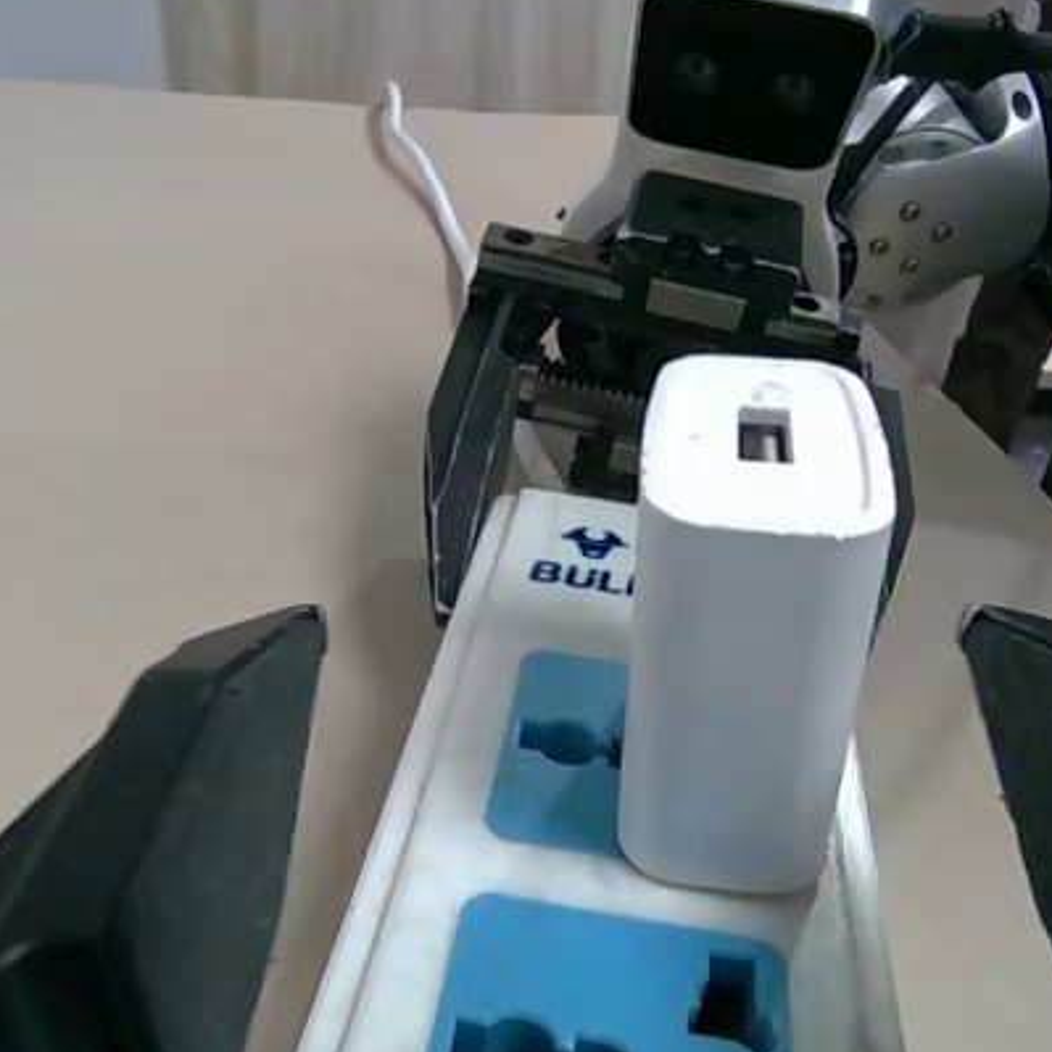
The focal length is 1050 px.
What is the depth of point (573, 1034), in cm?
9.4
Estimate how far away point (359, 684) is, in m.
0.188
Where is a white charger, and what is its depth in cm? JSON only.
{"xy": [765, 467], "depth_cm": 9.8}
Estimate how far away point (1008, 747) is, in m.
0.094
